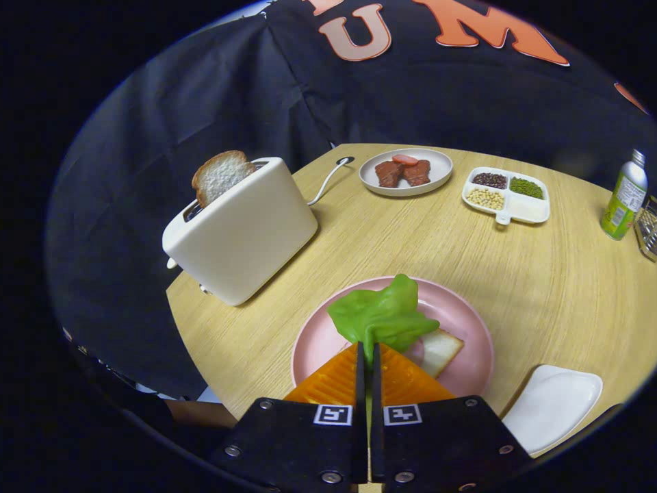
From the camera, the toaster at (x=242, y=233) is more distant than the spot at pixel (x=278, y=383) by 2.5 inches.
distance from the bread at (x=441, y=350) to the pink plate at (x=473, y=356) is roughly 1.4 inches
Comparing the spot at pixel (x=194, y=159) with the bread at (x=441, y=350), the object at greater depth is the spot at pixel (x=194, y=159).
